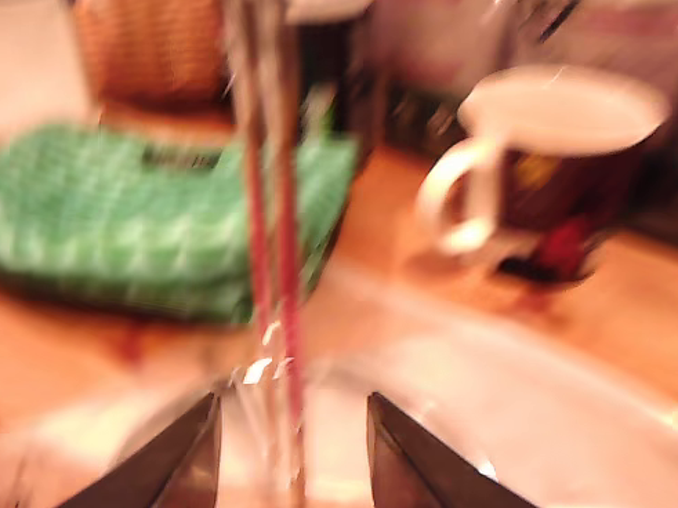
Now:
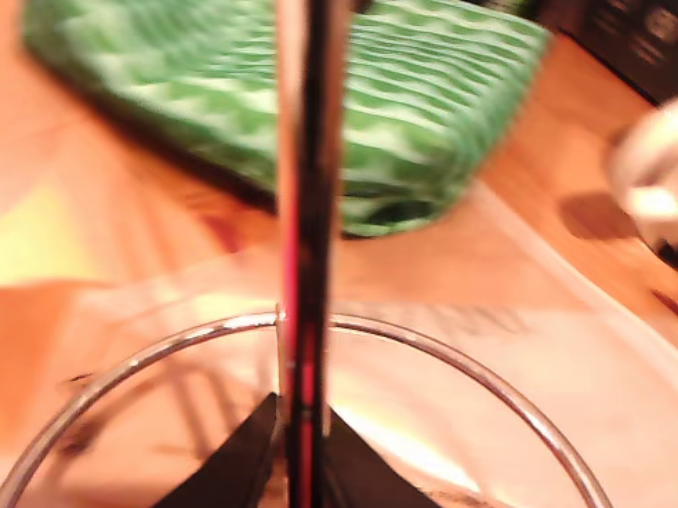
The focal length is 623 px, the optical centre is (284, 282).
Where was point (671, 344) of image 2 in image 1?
[517, 340]
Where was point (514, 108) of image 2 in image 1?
[336, 202]
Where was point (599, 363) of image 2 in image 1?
[460, 368]
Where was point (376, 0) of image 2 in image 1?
[221, 155]
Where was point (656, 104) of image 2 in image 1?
hidden
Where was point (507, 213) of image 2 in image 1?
[360, 281]
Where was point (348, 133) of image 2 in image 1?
[197, 239]
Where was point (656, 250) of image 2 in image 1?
[486, 276]
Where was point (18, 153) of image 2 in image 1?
out of view
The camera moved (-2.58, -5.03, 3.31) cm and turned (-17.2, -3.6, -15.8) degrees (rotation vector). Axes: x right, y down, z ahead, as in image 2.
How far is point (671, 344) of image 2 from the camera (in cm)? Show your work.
Same point in image 1: (517, 340)
Lens distortion: small
Corrected for the turn = (517, 340) rotated by (17.2, 3.6, 15.8) degrees = (564, 222)
Disparity in y = 222 - 344 = -122 px
Pixels from centre = 222 - 282 = -60 px
Depth = (focal length * move down - pixels from centre * move ahead) / disparity = (623 * (-5.03) - (-60) * 3.31) / (-122) = (-3133.69 - (-198.6)) / (-122) = -2935.09 / (-122) = 24.1 cm
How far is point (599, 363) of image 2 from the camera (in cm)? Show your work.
Same point in image 1: (460, 368)
Lens distortion: small
Corrected for the turn = (460, 368) rotated by (17.2, 3.6, 15.8) degrees = (497, 233)
Disparity in y = 233 - 363 = -130 px
Pixels from centre = 233 - 282 = -49 px
Depth = (focal length * move down - pixels from centre * move ahead) / disparity = (623 * (-5.03) - (-49) * 3.31) / (-130) = (-3133.69 - (-162.19)) / (-130) = -2971.5 / (-130) = 22.9 cm
